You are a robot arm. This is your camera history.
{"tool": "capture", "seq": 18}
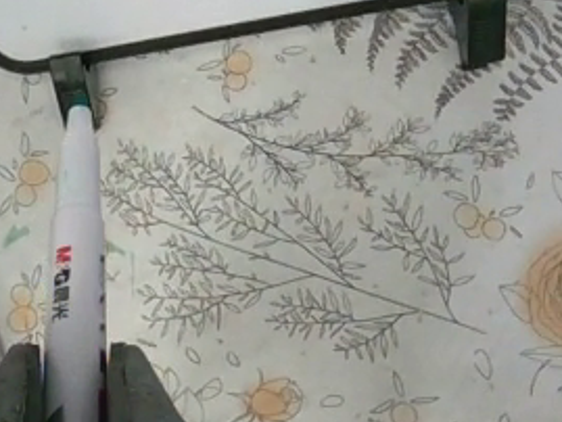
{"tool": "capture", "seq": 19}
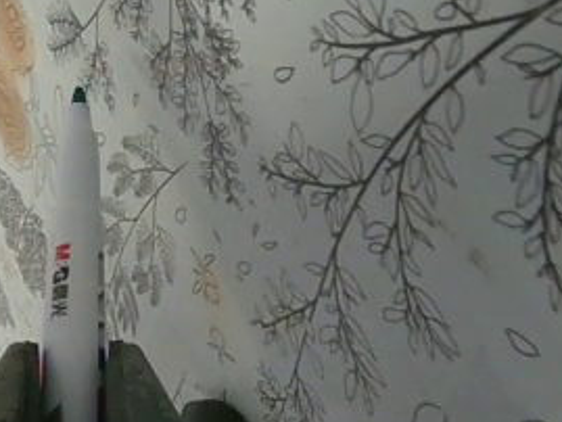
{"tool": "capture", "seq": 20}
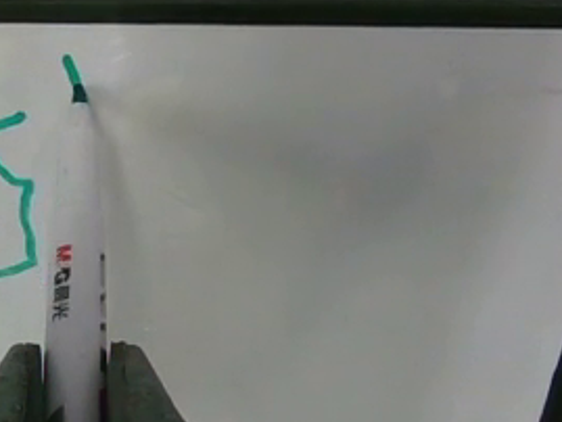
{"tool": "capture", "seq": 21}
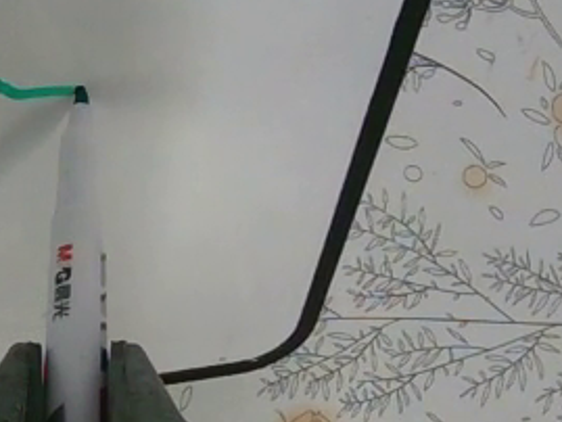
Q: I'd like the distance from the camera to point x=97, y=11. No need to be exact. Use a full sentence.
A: Along the camera's viewing axis, point x=97, y=11 is 0.17 m out.
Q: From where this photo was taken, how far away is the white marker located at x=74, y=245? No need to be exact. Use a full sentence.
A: Judging by eye, the white marker located at x=74, y=245 is 0.15 m from the camera.
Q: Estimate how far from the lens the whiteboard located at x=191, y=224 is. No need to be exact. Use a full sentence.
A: The camera sees the whiteboard located at x=191, y=224 at a depth of 0.22 m.
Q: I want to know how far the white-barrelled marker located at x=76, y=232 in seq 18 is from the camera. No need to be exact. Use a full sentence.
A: Relative to the camera, the white-barrelled marker located at x=76, y=232 in seq 18 sits at a depth of 0.15 m.
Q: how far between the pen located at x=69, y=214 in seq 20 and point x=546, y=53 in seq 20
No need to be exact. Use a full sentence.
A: The distance of the pen located at x=69, y=214 in seq 20 from point x=546, y=53 in seq 20 is about 0.09 m.
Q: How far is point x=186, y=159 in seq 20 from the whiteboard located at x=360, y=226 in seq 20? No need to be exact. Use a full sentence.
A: The Euclidean distance from point x=186, y=159 in seq 20 to the whiteboard located at x=360, y=226 in seq 20 measures 0.04 m.
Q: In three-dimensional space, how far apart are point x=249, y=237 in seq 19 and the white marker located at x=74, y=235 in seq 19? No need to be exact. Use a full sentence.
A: The direct distance between point x=249, y=237 in seq 19 and the white marker located at x=74, y=235 in seq 19 works out to 0.04 m.
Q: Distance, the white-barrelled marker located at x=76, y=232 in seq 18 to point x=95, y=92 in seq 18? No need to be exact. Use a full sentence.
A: In the real scene, the white-barrelled marker located at x=76, y=232 in seq 18 and point x=95, y=92 in seq 18 are separated by 0.23 m, point to point.
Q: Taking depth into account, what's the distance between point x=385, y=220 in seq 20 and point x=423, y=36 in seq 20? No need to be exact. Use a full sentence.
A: The distance from point x=385, y=220 in seq 20 to point x=423, y=36 in seq 20 is 0.04 m.
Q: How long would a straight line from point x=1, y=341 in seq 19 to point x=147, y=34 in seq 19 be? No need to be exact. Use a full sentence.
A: The segment joining point x=1, y=341 in seq 19 and point x=147, y=34 in seq 19 has a length of 0.29 m.
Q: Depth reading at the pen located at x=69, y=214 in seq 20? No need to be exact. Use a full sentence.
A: Looking through the camera, the pen located at x=69, y=214 in seq 20 is about 0.16 m away.
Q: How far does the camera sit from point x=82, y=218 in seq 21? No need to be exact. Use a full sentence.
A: The distance from the camera to point x=82, y=218 in seq 21 is 0.16 m.
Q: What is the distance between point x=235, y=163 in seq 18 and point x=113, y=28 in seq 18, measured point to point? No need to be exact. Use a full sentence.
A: The distance from point x=235, y=163 in seq 18 to point x=113, y=28 in seq 18 is 0.07 m.
